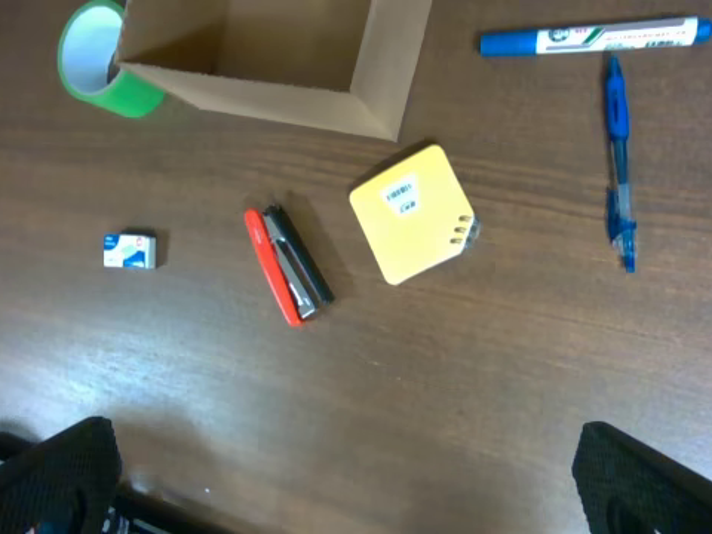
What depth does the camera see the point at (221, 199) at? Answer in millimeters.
About 429 mm from the camera.
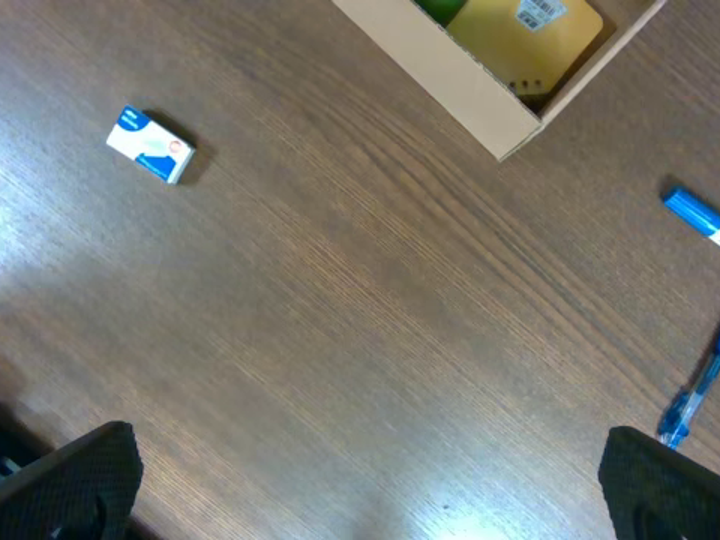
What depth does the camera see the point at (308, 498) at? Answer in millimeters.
About 358 mm from the camera.
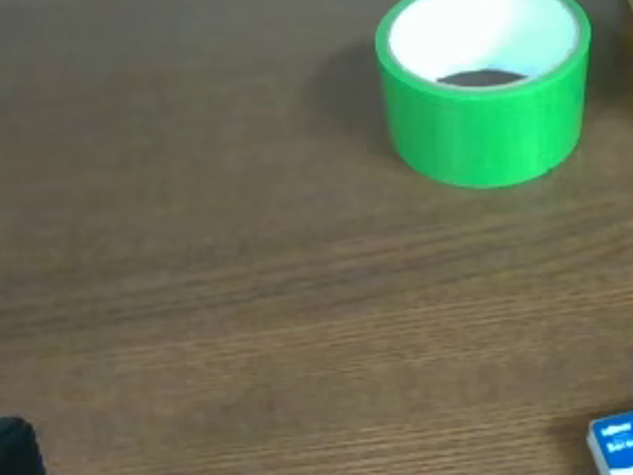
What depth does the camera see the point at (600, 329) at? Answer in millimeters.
About 248 mm from the camera.
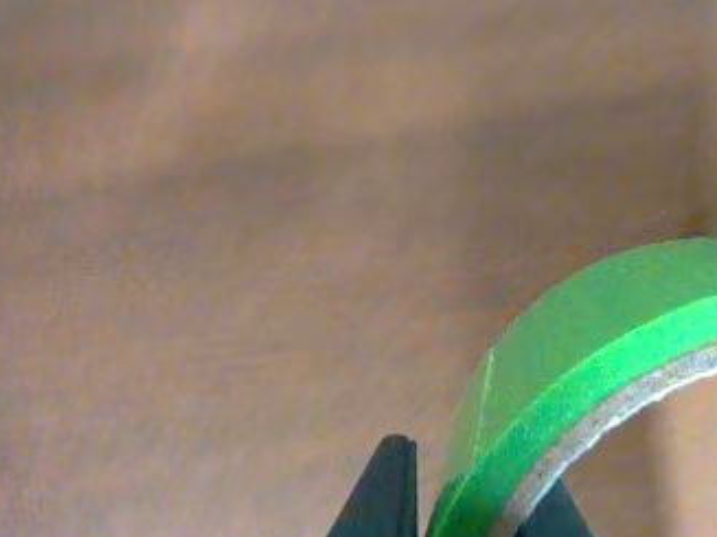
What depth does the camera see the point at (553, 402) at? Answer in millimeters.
About 63 mm from the camera.
